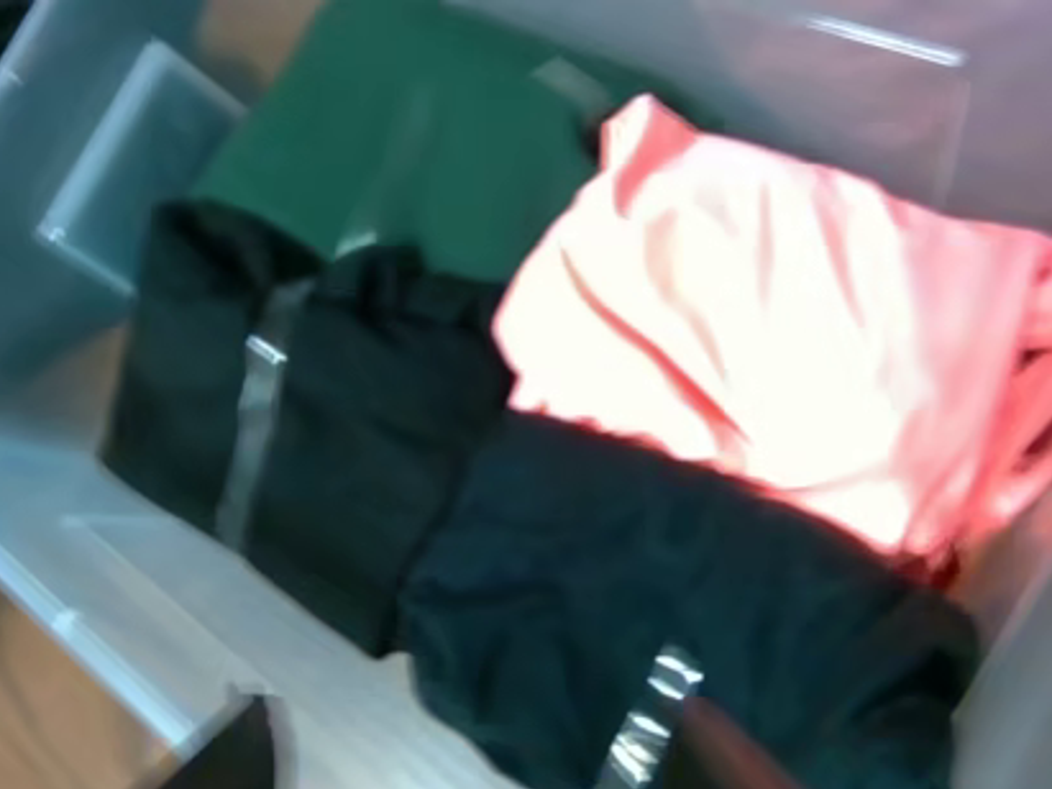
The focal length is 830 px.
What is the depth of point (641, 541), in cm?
26.5
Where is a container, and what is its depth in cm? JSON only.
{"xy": [1027, 113], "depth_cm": 21.2}
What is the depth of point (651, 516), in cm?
26.6
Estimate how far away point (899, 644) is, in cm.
20.1
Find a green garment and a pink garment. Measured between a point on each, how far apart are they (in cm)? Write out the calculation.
Green garment: at (413, 142), depth ≈ 29.9 cm
Pink garment: at (868, 349), depth ≈ 24.7 cm
Gap in the image plane ≈ 16.2 cm
Depth gap = 29.9 − 24.7 = 5.2 cm
Total distance = √(gap in the image plane² + depth gap²) = √(16.2² + 5.2²) = 17.0 cm
